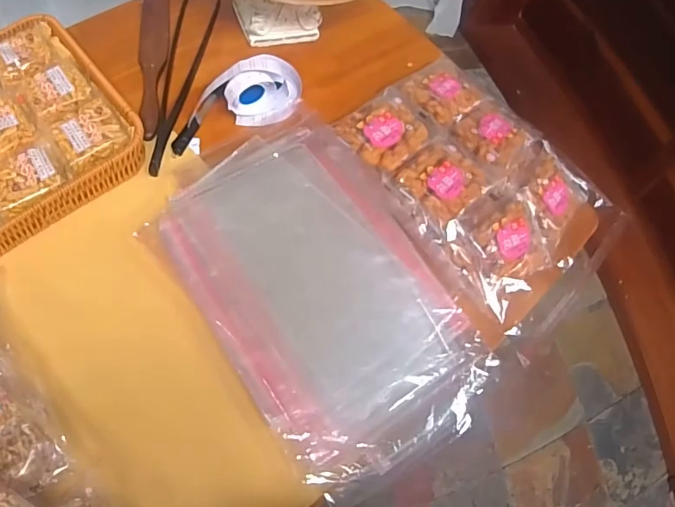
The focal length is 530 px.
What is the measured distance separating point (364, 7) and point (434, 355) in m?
0.49

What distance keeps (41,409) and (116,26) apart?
1.484 feet

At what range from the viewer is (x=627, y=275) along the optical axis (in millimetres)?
1502

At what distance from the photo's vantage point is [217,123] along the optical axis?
1.745 feet

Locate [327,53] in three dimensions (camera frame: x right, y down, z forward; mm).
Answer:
(-7, -241, 614)

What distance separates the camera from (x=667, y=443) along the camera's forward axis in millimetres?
1210

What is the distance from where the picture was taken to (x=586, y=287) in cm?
140.9

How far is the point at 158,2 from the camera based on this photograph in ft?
1.89

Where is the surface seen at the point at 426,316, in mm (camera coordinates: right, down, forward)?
(81, 57, 475)

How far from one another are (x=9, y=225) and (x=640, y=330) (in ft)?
5.29

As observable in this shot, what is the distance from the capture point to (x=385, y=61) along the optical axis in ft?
2.10

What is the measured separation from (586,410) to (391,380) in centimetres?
109.4

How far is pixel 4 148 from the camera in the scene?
43.0 cm

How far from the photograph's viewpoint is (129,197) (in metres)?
0.46

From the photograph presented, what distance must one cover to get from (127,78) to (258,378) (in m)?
0.35

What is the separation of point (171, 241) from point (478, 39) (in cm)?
175.7

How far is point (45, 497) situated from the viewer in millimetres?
341

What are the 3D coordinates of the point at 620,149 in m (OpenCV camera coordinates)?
(0.945, -0.306, 1.535)
